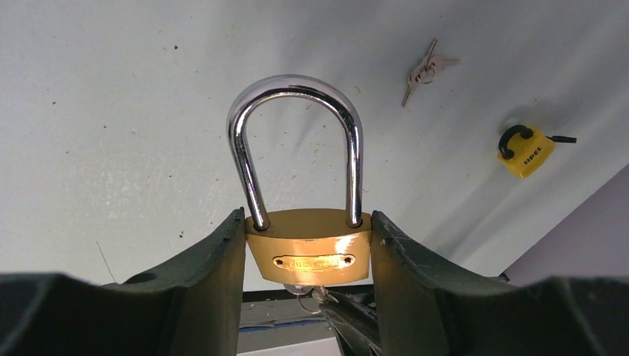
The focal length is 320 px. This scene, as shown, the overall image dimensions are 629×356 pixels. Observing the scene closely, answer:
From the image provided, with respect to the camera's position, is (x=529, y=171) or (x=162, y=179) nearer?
(x=162, y=179)

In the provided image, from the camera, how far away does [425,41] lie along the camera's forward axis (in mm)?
219

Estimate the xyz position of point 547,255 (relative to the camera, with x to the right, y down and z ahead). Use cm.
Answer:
(45.2, 15.2, 62.1)

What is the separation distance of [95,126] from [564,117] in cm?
43.7

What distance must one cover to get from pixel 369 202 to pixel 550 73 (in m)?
0.20

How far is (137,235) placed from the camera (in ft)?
0.78

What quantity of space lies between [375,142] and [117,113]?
0.604 feet

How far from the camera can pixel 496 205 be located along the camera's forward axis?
1.413ft

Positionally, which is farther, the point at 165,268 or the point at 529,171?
the point at 529,171

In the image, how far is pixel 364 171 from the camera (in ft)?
0.94

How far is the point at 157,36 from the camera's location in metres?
0.16

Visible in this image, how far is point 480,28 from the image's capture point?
0.754 feet

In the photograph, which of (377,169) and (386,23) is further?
(377,169)

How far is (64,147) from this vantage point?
178 millimetres

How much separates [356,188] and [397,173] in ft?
0.62

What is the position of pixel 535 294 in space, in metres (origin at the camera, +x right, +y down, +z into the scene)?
(0.028, 0.015, 0.040)

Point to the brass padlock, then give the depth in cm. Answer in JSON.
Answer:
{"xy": [309, 256], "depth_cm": 14.1}

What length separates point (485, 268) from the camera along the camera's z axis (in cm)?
58.9
